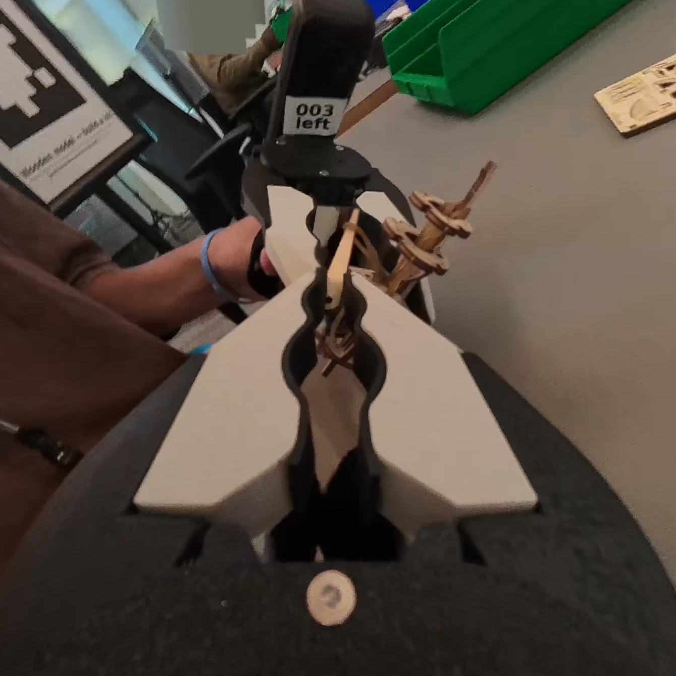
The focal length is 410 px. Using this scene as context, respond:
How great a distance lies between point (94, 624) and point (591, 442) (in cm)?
19.8

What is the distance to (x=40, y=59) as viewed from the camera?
1.755 ft

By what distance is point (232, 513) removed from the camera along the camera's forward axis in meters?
0.066

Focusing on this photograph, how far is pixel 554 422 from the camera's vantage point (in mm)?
201

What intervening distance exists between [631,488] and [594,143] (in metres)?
0.277

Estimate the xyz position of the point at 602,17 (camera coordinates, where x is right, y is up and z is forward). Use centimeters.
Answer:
(29.7, 36.0, 43.6)

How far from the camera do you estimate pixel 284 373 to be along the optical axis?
0.090 meters

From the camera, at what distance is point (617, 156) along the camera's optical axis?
0.293 meters

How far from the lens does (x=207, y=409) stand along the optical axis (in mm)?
82

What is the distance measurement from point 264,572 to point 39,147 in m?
0.660

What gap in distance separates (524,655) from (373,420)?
4.0cm

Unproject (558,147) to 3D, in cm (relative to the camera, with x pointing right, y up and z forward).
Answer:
(19.0, 16.5, 34.0)

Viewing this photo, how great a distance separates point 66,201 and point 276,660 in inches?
25.23

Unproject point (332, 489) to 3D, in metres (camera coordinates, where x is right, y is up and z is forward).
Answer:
(-0.003, -0.090, 0.248)

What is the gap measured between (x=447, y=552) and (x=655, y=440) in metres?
0.164

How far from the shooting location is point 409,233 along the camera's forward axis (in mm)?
175

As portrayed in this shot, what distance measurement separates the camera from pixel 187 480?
69 millimetres

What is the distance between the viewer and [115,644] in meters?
0.048
